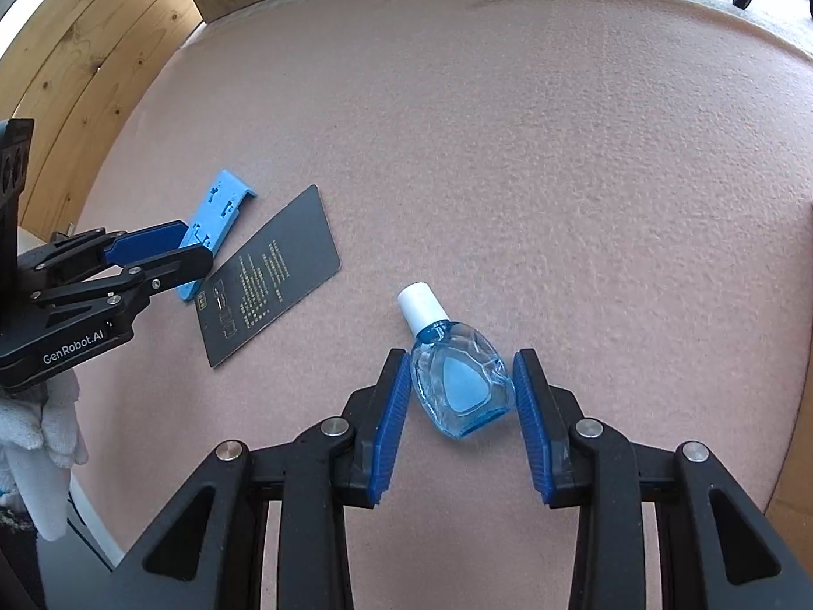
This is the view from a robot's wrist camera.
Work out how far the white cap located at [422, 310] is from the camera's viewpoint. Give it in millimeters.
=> 127 millimeters
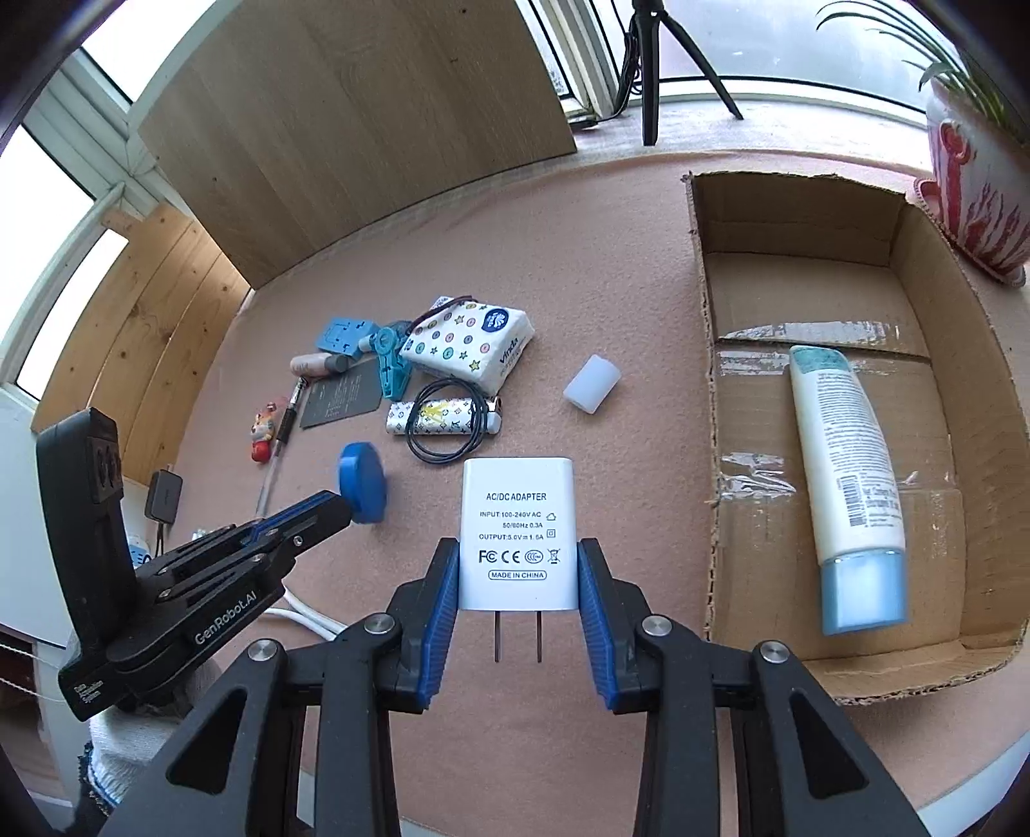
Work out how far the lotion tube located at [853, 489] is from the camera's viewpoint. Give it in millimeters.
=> 115 millimeters
